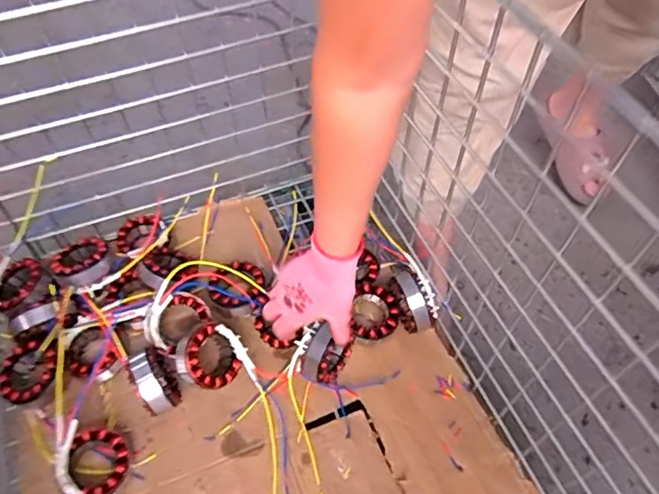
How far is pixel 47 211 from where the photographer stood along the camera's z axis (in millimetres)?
778

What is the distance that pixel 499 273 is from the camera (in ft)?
1.854

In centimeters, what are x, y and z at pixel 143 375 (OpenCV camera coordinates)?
(-23.0, 16.0, 65.7)

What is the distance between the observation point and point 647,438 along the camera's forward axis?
44.3 cm

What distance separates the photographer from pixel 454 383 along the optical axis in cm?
74.4

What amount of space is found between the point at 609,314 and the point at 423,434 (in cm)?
34.8

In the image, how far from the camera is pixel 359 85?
14.57 inches

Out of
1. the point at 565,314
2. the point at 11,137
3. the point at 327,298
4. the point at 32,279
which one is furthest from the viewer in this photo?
the point at 32,279

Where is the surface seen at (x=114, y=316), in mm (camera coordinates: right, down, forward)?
(-300, 97, 735)

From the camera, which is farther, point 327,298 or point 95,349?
point 95,349

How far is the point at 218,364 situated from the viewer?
749 mm

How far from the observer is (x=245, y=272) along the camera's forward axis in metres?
0.806

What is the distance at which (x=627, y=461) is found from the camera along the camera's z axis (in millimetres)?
467

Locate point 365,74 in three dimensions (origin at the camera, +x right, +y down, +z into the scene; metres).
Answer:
(0.024, -0.116, 0.361)

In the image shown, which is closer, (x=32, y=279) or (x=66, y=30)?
(x=66, y=30)

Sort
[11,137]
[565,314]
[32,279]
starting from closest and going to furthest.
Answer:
[565,314], [11,137], [32,279]

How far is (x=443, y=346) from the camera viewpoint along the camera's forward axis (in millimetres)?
777

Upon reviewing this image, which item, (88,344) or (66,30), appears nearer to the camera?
(66,30)

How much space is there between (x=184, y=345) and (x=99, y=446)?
16.1cm

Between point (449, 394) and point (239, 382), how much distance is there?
0.933ft

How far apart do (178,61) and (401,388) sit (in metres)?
0.530

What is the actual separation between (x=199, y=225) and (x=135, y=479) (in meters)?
0.391

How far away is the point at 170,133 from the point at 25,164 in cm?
19.6
